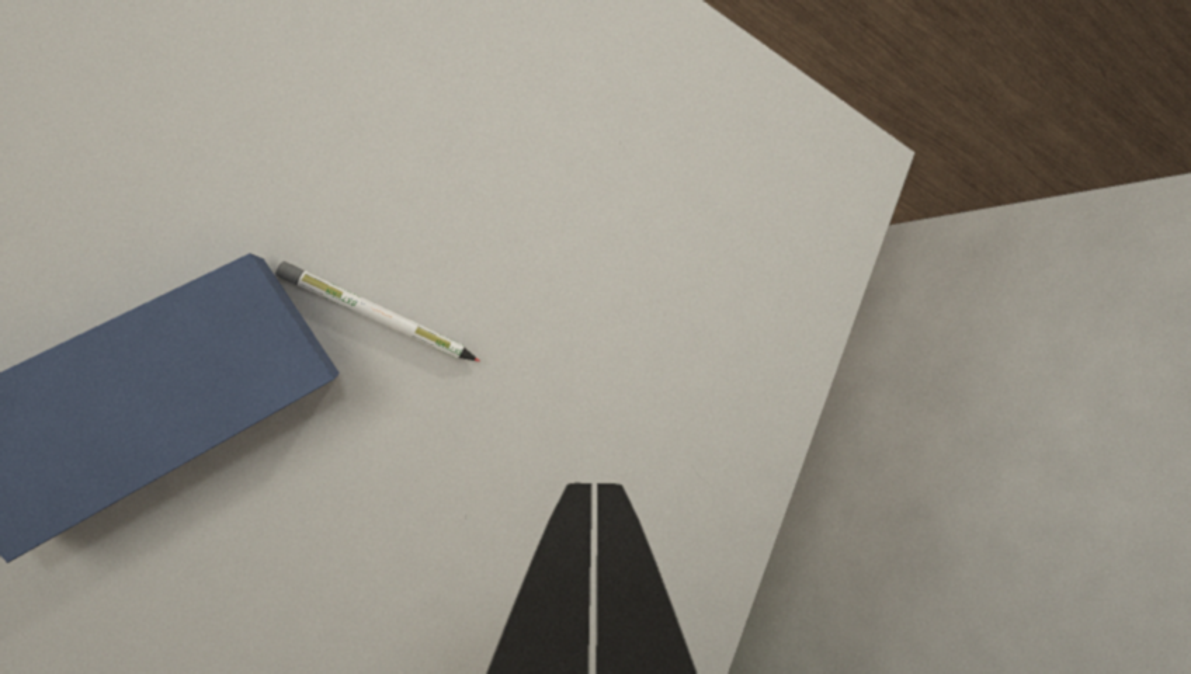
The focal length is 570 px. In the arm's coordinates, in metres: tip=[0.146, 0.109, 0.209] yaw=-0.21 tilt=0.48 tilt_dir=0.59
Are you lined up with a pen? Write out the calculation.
Pen: pixel (372, 311)
Spot straight below the gripper: (449, 361)
Gap right in the image ≈ -0.050 m
Gap up in the image ≈ 0.035 m
Image right, in the arm's axes = (cos(yaw), sin(yaw)) = (cos(-0.21), sin(-0.21)) = (0.978, -0.208)
Image up, in the arm's axes = (-sin(yaw), cos(yaw)) = (0.208, 0.978)
Move = gap right × image right + gap up × image up = -0.050 × (0.978, -0.208) + 0.035 × (0.208, 0.978) = (-0.042, 0.045) m
New position = tip + move = (0.146, 0.109) + (-0.042, 0.045) = (0.104, 0.154) m
Length of the move = √((-0.042)² + 0.045²) = 0.062 m
Lined up (within 0.02 m)? 0.062 ≥ 0.02, so no
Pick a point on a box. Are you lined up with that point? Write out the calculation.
Box: pixel (146, 396)
Spot straight below the gripper: (449, 361)
Gap right in the image ≈ -0.165 m
Gap up in the image ≈ -0.014 m
Image right, in the arm's axes = (cos(yaw), sin(yaw)) = (cos(-0.21), sin(-0.21)) = (0.978, -0.208)
Image up, in the arm's axes = (-sin(yaw), cos(yaw)) = (0.208, 0.978)
Move = gap right × image right + gap up × image up = -0.165 × (0.978, -0.208) + (-0.014) × (0.208, 0.978) = (-0.164, 0.021) m
New position = tip + move = (0.146, 0.109) + (-0.164, 0.021) = (-0.018, 0.130) m
Length of the move = √((-0.164)² + 0.021²) = 0.165 m
Lined up (within 0.02 m)? 0.165 ≥ 0.02, so no
